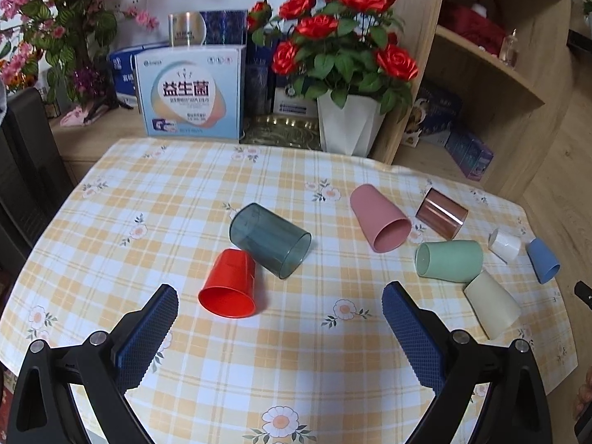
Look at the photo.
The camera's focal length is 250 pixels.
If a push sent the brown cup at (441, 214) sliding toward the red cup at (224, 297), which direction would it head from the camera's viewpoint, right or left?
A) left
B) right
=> A
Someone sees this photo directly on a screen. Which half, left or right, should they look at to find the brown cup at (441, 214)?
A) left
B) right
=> B
